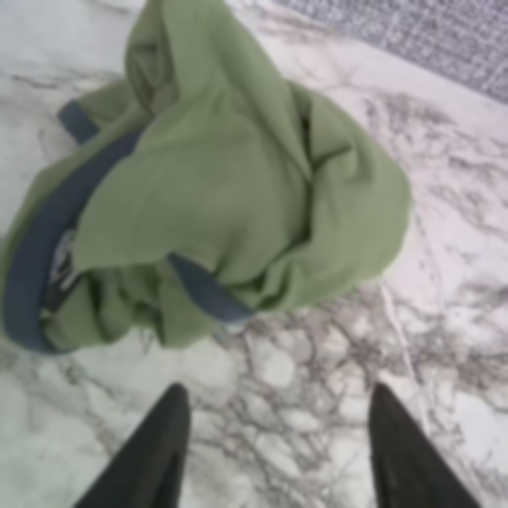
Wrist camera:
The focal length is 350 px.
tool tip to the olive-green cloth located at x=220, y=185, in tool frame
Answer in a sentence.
The displacement from the fingertips to the olive-green cloth located at x=220, y=185 in the end-effector frame is 0.022 m to the left, 0.026 m up and 0.079 m forward.
